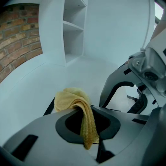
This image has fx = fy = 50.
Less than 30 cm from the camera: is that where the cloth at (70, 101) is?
yes

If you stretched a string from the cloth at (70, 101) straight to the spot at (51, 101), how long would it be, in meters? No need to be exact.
0.07 m

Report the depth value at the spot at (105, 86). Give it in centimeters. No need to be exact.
9 cm

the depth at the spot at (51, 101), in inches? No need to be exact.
5 in

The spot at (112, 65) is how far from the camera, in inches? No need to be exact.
14 in

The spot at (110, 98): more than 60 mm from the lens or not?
yes

